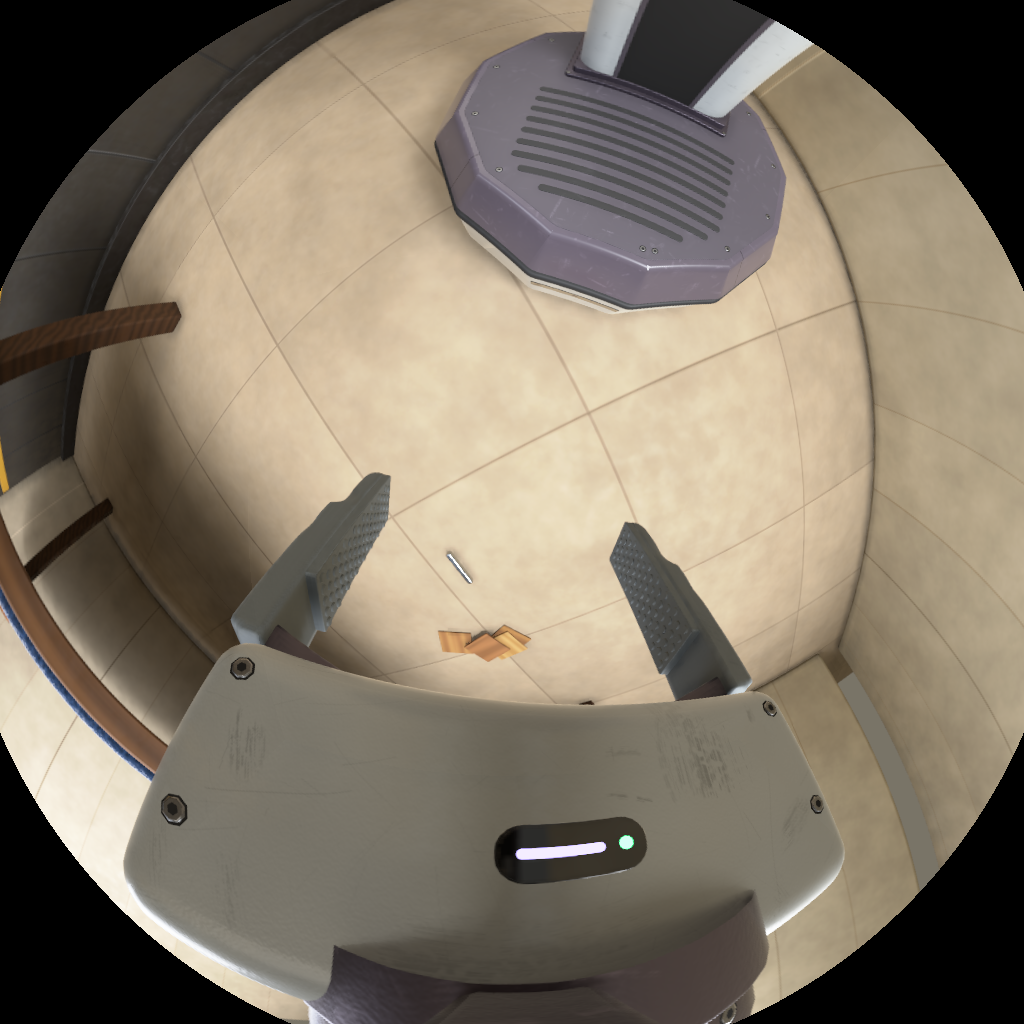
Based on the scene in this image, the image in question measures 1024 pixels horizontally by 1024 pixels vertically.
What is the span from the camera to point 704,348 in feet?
1.80

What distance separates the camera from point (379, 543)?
801mm

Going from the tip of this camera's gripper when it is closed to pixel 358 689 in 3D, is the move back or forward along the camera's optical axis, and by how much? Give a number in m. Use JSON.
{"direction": "back", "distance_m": 0.107}

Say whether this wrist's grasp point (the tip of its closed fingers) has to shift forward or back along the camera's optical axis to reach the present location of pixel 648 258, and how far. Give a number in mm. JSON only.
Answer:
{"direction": "forward", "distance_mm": 147}

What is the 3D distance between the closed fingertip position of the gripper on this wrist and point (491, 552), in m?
0.66

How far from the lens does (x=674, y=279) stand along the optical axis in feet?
1.04

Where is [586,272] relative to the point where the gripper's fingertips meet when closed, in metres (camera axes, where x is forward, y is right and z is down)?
(0.194, 0.095, -0.304)

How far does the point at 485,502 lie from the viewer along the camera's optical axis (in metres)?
0.74

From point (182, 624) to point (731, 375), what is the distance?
2.57 m

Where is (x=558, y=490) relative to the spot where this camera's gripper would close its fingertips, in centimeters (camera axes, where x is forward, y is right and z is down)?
(57.0, 10.2, -5.0)

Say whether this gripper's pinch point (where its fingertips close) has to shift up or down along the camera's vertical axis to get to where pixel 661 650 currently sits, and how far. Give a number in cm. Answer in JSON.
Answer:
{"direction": "down", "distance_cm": 4.3}

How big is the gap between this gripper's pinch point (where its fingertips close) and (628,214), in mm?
395

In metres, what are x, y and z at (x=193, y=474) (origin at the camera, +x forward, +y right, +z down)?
(0.722, -1.011, -0.119)

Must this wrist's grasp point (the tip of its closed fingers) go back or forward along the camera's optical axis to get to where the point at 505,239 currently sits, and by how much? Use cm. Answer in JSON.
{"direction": "forward", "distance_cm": 18.7}

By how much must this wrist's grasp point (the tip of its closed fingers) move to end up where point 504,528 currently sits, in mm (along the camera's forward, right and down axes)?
(620, -15, 34)

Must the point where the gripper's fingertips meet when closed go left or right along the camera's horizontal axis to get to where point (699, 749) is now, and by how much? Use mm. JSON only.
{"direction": "right", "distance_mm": 32}

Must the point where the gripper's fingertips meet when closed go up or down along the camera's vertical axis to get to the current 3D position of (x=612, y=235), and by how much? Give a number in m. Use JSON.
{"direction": "up", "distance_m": 0.323}

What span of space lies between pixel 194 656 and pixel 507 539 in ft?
6.62

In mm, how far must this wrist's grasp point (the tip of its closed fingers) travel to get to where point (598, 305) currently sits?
461

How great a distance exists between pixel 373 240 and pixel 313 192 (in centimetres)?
23.1
